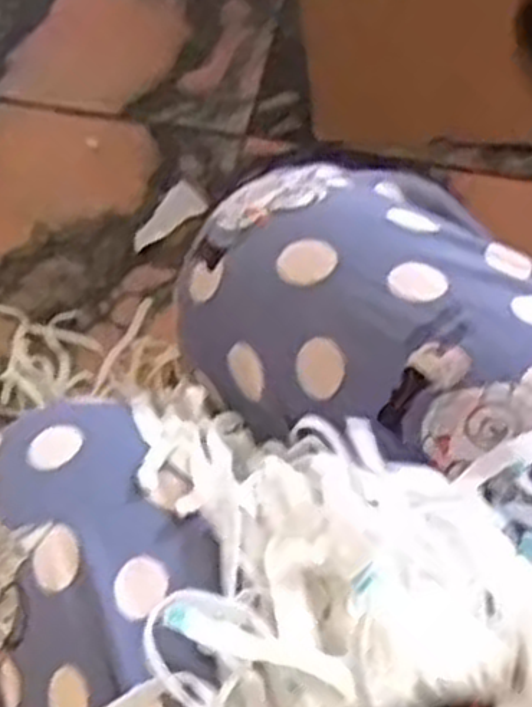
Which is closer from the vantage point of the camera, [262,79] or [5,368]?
[5,368]

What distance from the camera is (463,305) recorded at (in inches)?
14.33

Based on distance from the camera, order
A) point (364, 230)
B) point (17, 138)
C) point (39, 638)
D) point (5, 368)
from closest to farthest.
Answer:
point (39, 638) → point (364, 230) → point (5, 368) → point (17, 138)

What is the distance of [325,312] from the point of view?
14.46 inches

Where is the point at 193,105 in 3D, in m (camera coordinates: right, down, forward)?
(-0.064, -0.223, 0.997)

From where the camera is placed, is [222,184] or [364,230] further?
[222,184]

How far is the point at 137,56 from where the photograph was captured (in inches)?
40.37

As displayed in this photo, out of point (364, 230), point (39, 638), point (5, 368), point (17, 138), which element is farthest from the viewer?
point (17, 138)

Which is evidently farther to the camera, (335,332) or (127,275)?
(127,275)

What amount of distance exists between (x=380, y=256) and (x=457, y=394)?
5.7 centimetres

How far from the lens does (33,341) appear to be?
0.89 metres

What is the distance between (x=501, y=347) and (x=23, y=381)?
0.58 m

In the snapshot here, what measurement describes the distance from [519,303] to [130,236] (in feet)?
2.03

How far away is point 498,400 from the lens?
0.35 m

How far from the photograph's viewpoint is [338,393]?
366 mm

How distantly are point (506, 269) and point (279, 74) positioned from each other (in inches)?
26.57

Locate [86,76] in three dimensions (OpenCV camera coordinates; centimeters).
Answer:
(-16.4, -25.3, 102.4)

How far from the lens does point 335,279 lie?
0.37 metres

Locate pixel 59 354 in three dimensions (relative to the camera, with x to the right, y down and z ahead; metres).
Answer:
(-0.168, 0.003, 0.878)

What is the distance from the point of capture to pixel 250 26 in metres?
1.03

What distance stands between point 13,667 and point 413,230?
204 millimetres

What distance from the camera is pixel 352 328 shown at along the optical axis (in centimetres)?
36.4
